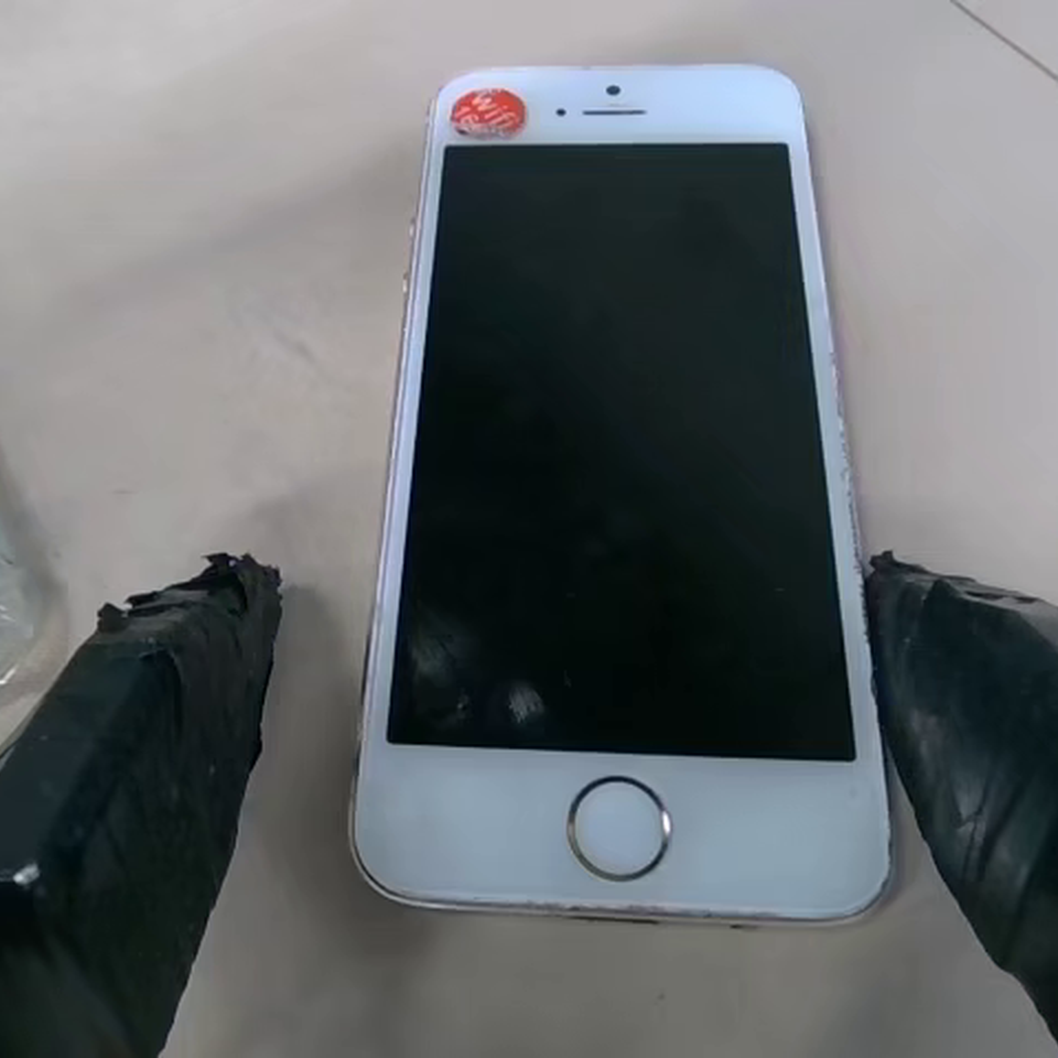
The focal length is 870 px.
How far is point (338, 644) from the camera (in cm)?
10.6
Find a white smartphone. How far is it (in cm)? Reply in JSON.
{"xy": [620, 721], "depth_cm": 9.5}
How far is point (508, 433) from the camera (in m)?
0.111
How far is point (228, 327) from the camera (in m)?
0.127
